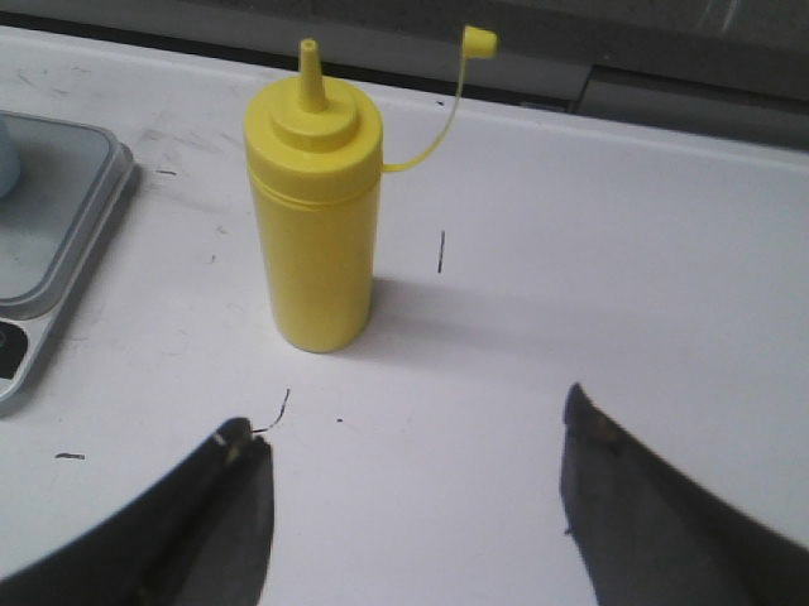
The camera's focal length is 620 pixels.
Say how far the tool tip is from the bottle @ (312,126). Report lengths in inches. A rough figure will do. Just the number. 7
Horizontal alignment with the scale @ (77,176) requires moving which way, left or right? left
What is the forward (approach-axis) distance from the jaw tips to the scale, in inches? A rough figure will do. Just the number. 12
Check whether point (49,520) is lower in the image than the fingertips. yes
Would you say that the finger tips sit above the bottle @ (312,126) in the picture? no
